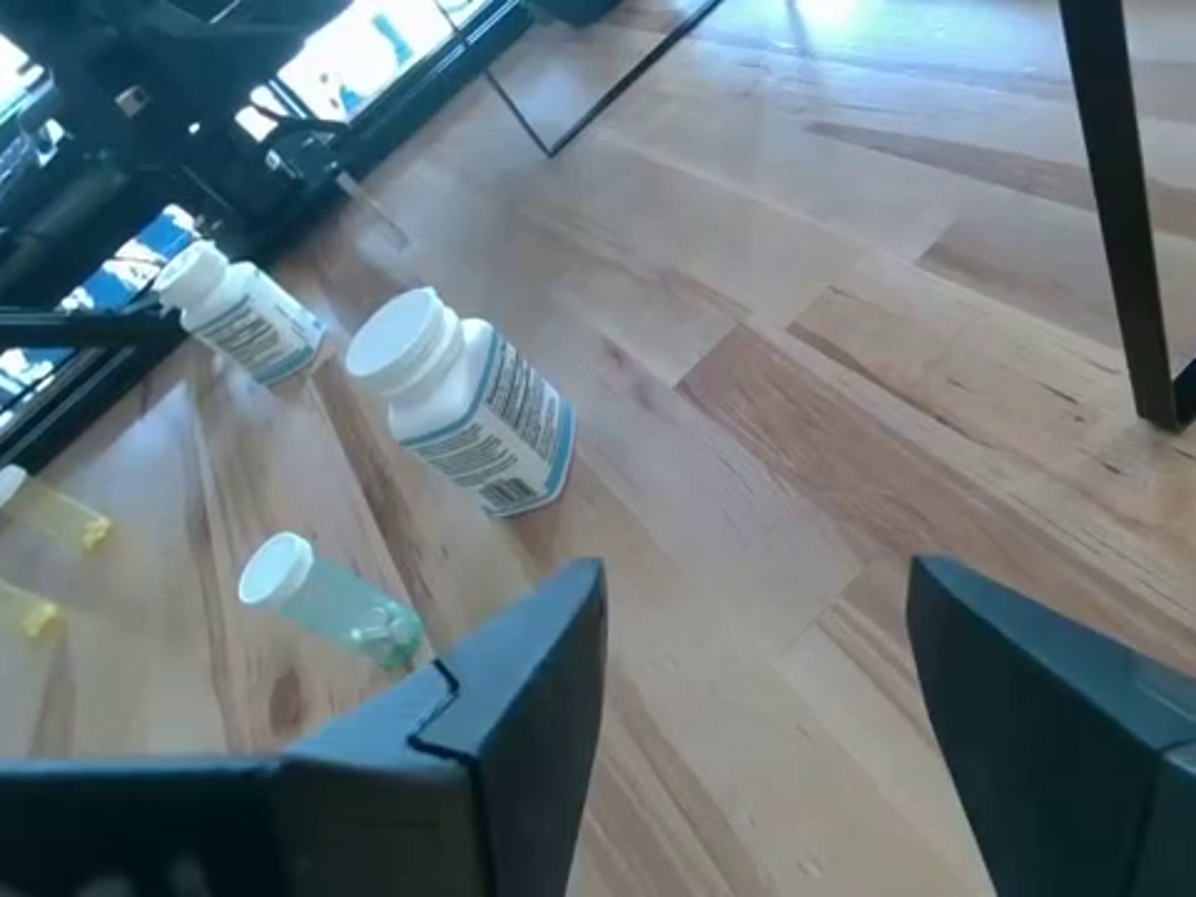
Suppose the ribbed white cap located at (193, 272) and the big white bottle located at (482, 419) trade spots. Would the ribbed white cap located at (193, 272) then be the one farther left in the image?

no

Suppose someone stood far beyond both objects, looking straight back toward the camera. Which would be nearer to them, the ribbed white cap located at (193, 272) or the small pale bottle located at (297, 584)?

the ribbed white cap

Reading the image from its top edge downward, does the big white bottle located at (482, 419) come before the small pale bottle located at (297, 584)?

yes

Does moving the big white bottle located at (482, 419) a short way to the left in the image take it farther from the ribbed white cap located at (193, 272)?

no

